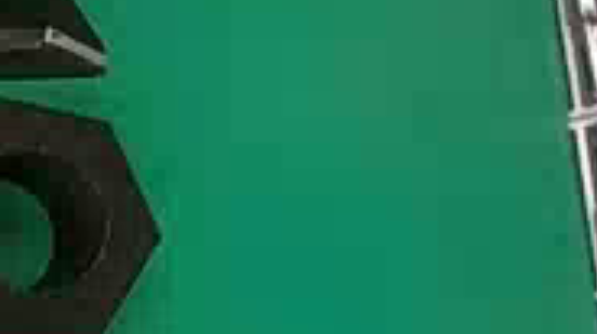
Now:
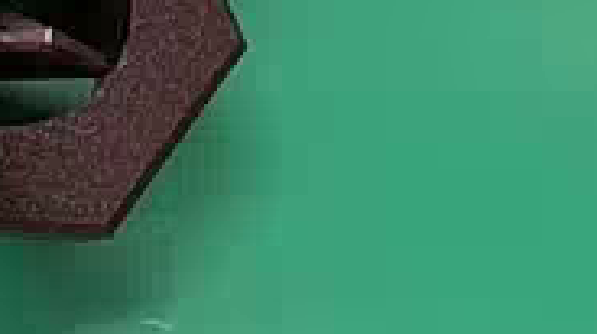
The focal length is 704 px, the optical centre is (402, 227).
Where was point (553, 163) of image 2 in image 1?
[320, 256]
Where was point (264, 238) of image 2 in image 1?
[148, 327]
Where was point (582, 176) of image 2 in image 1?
[339, 261]
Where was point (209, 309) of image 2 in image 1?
out of view
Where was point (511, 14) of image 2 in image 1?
[285, 166]
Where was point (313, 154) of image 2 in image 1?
[173, 271]
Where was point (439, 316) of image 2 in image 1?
out of view
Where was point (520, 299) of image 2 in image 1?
out of view
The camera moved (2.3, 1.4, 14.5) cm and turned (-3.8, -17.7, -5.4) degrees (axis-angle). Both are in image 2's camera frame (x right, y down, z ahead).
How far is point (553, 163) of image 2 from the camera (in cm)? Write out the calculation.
In image 1: (320, 256)
Lens distortion: small
Corrected for the turn = (320, 256) rotated by (3.8, 17.7, 5.4) degrees = (539, 212)
Parallax in y = 212 - 163 = 49 px
Pixels from centre = 212 - 227 = -15 px
Depth = (focal length * move down - pixels from centre * move ahead) / parallax = (704 * 1.4 - (-15) * 14.5) / 49 = (985.6 - (-217.5)) / 49 = 1203.1 / 49 = 24.6 cm
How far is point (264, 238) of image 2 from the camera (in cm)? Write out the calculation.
In image 1: (148, 327)
Lens distortion: small
Corrected for the turn = (148, 327) rotated by (3.8, 17.7, 5.4) degrees = (371, 262)
Parallax in x = 371 - 264 = 107 px
Pixels from centre = 371 - 402 = -31 px
Depth = (focal length * move right - pixels from centre * move ahead) / parallax = (704 * 2.3 - (-31) * 14.5) / 107 = (1619.2 - (-449.5)) / 107 = 2068.7 / 107 = 19.3 cm
